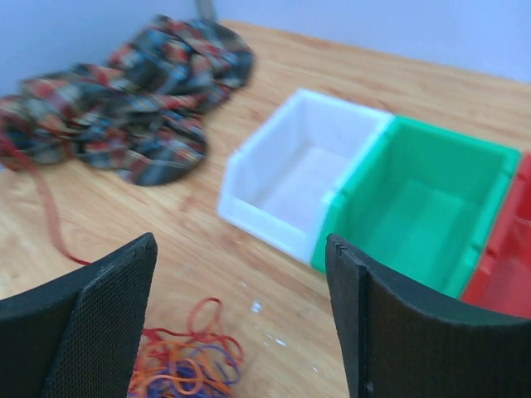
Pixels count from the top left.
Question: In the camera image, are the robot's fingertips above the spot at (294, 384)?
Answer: Yes.

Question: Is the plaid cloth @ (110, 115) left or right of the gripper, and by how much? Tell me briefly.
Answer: Roughly 19.6 cm left for the plaid cloth @ (110, 115).

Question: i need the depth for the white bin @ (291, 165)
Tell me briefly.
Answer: Depth: 46.4 cm.

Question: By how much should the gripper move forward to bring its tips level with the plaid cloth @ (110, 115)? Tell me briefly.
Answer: Estimated 32.2 cm.

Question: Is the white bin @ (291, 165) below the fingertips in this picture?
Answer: No.

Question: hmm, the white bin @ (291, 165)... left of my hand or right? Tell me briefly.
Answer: Right, I think.

